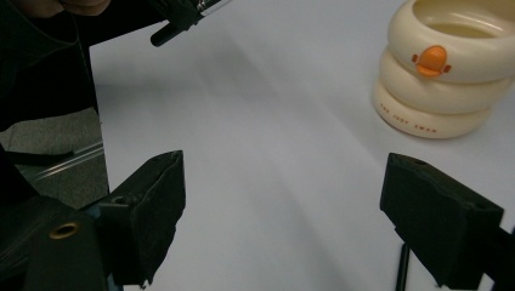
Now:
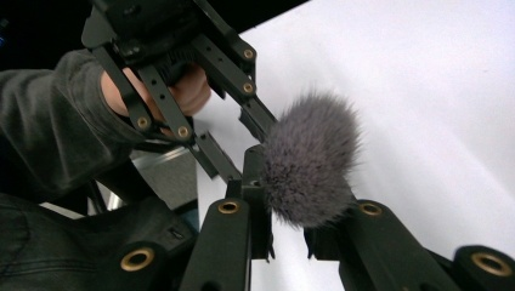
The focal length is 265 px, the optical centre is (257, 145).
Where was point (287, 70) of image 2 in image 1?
[194, 60]
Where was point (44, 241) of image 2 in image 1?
out of view
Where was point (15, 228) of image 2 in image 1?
out of view
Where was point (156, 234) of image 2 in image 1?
hidden
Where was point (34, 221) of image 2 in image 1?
out of view
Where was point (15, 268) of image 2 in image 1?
out of view
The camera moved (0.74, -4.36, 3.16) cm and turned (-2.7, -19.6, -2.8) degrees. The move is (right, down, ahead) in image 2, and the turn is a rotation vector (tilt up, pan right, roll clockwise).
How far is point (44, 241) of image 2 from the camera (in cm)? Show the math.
In image 1: out of view, so can't triangulate
Depth ≈ 27.7 cm
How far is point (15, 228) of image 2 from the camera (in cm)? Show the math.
In image 1: out of view, so can't triangulate
Depth ≈ 26.4 cm
